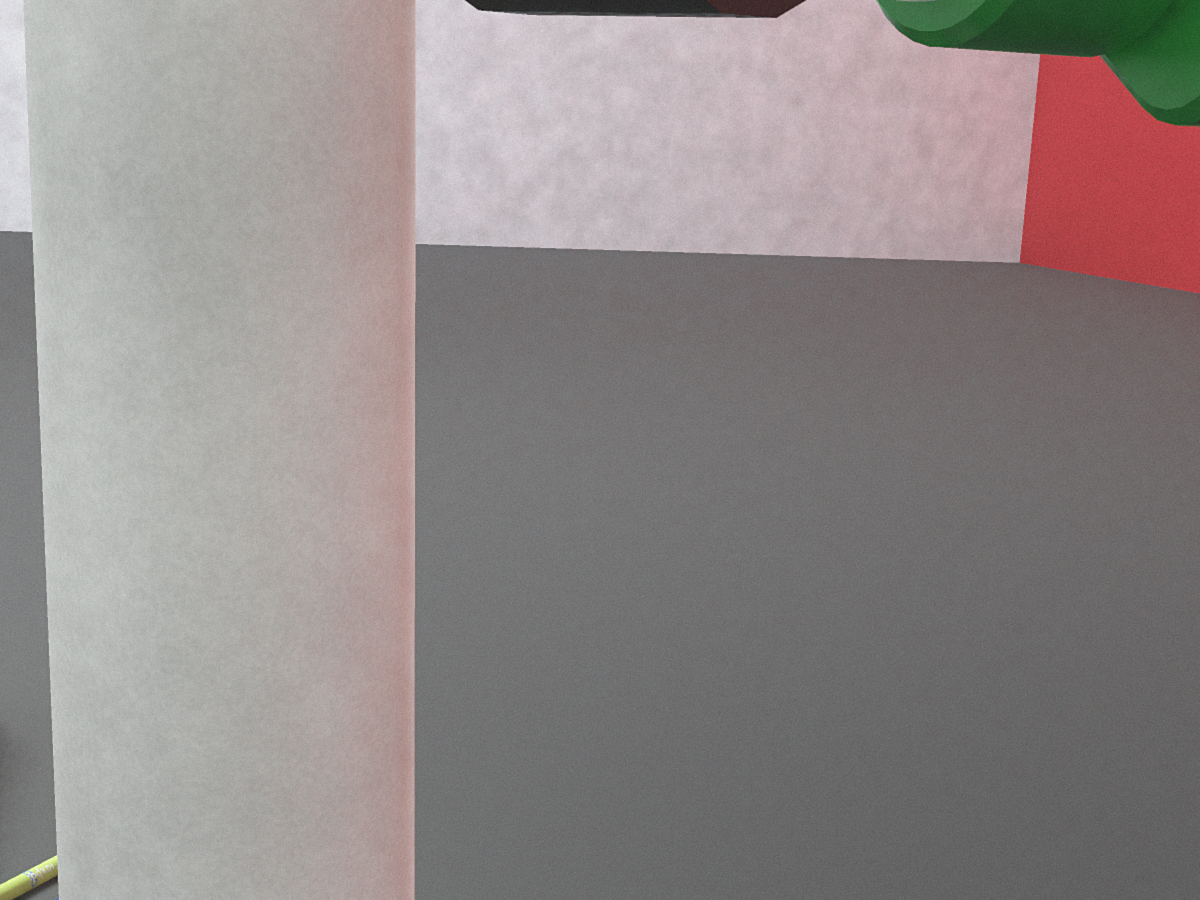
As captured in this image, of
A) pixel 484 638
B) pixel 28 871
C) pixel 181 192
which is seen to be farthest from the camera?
pixel 484 638

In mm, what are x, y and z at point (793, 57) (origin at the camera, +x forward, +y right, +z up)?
(4484, 447, 907)

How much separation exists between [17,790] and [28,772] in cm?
2.4

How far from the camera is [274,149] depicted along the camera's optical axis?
218 mm

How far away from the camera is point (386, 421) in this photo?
0.236 m

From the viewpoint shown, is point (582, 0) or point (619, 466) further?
point (619, 466)

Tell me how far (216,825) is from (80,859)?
0.021 m

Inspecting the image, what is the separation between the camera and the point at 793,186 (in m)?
4.546

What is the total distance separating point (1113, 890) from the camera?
845mm

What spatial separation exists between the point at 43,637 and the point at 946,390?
1.501 meters

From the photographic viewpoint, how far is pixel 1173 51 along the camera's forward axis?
0.389 metres

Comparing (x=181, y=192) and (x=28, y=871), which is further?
(x=28, y=871)

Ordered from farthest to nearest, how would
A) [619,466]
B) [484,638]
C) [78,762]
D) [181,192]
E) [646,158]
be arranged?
[646,158] > [619,466] > [484,638] > [78,762] > [181,192]

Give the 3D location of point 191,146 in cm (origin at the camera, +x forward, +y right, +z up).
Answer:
(21.6, -4.5, 3.4)

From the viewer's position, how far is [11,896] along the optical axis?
0.761 meters

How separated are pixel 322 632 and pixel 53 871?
602 mm

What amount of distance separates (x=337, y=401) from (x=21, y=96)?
3.870 metres

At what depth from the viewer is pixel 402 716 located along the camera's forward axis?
0.819ft

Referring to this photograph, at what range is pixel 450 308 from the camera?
2.989 metres

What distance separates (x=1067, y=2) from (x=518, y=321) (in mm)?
2506

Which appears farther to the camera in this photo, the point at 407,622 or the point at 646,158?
the point at 646,158

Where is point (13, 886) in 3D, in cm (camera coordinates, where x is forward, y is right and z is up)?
(76.3, -23.1, -17.2)

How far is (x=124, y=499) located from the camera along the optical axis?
8.91 inches
